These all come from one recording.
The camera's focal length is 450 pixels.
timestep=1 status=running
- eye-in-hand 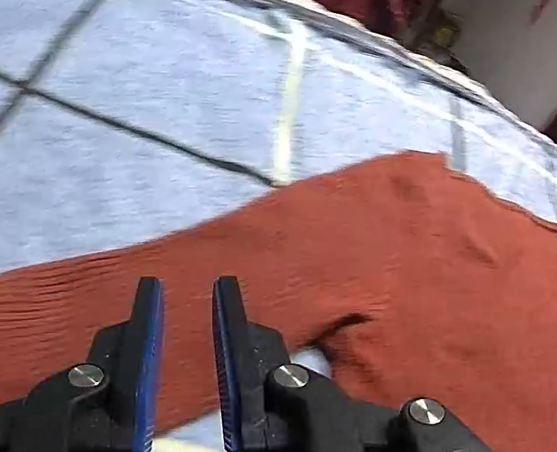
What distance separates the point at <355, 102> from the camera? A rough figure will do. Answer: 321 millimeters.
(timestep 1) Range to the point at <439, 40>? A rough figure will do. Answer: 2876 millimeters.
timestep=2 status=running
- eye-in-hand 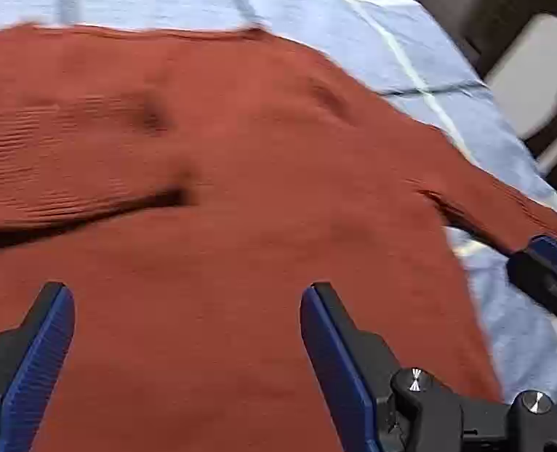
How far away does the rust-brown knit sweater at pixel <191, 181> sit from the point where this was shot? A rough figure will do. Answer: 241 millimeters.
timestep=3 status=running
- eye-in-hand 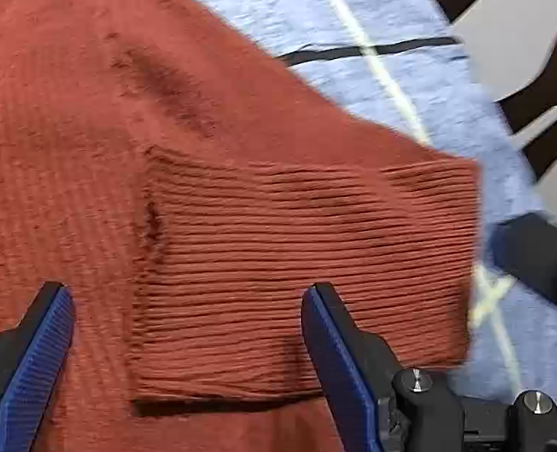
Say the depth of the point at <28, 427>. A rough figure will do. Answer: 73 millimeters.
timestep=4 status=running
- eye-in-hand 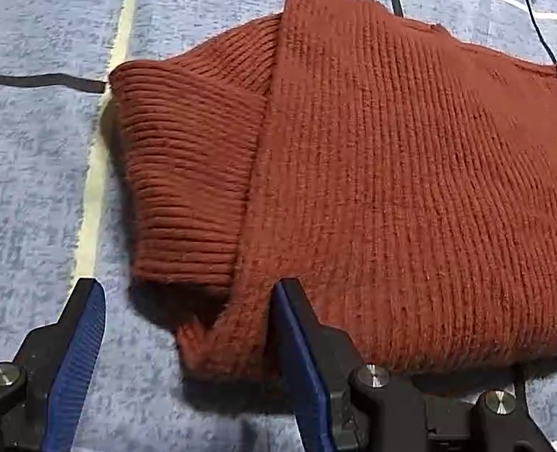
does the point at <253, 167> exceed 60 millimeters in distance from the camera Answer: Yep.
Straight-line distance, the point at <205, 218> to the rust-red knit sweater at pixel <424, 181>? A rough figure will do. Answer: 88 millimeters.
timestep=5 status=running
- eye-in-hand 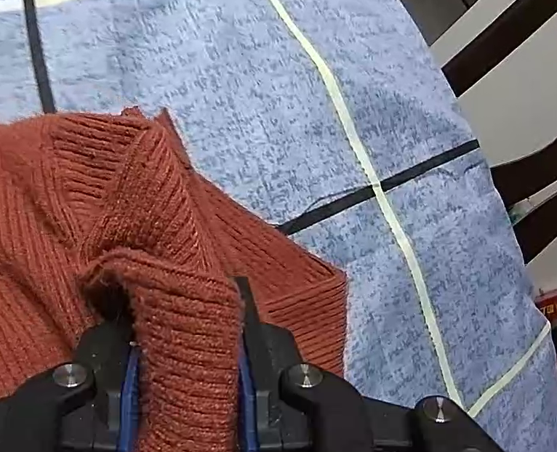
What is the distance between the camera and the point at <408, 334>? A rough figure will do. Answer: 237 millimeters.
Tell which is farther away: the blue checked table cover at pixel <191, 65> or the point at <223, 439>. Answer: The blue checked table cover at pixel <191, 65>.
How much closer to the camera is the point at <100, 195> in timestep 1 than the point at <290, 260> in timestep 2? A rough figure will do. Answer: 53 millimeters.
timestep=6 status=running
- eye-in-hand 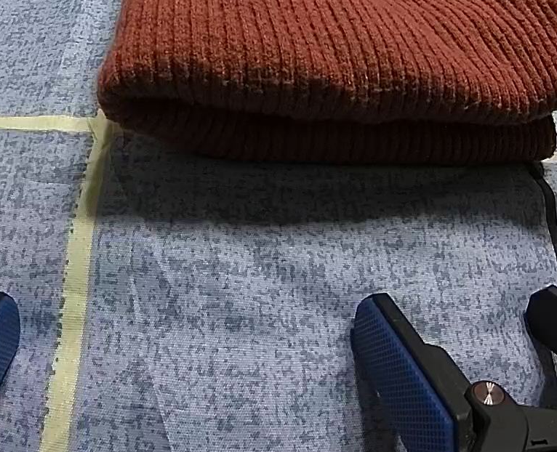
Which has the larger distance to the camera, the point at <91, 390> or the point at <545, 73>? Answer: The point at <545, 73>.
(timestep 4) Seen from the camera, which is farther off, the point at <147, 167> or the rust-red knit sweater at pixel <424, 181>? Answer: The rust-red knit sweater at pixel <424, 181>.
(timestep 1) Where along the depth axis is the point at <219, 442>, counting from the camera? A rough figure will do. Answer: 147 millimeters.
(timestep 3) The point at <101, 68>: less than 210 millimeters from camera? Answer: Yep.
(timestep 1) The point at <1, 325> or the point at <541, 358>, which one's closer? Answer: The point at <1, 325>.
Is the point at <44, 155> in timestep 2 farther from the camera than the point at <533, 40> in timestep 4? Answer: Nope.
